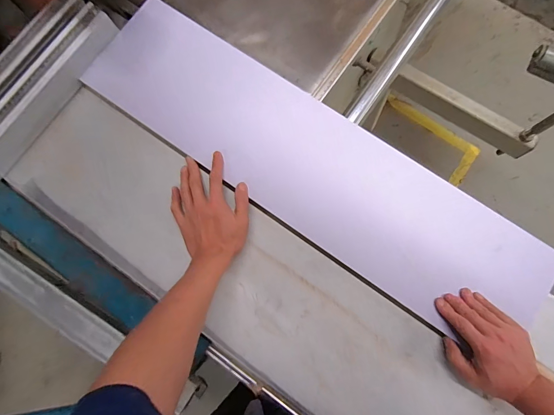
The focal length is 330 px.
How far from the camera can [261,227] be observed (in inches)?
21.82

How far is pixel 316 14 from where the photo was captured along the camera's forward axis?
620 millimetres

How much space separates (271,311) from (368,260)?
17.7 cm

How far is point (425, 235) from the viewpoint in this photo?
51.6cm

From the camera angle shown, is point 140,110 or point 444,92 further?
point 444,92

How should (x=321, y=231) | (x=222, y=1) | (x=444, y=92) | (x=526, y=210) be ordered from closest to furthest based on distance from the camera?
1. (x=321, y=231)
2. (x=222, y=1)
3. (x=444, y=92)
4. (x=526, y=210)

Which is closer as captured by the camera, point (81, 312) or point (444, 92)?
point (81, 312)

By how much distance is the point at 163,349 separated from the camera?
35.9 cm

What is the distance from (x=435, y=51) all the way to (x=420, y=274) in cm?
124.8

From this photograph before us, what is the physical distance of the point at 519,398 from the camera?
16.22 inches

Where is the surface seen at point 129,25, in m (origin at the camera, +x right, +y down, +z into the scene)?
(-0.259, -0.323, 0.613)

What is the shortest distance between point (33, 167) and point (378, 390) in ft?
2.250

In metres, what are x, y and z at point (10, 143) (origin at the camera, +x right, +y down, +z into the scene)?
(-0.441, -0.107, 0.590)

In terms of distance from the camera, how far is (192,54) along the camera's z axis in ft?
1.907

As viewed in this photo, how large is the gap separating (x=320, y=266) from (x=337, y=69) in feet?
1.153

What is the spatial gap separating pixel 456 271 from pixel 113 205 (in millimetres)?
582

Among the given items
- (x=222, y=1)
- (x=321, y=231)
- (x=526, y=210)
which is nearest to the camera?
(x=321, y=231)

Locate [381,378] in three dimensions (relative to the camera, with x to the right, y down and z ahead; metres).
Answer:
(0.162, 0.264, 0.499)

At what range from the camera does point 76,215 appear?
58.9cm

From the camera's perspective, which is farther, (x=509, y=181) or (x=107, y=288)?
(x=509, y=181)

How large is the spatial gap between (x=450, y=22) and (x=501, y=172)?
66.6 cm

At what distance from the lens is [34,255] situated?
1.959ft

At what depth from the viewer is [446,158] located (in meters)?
1.299
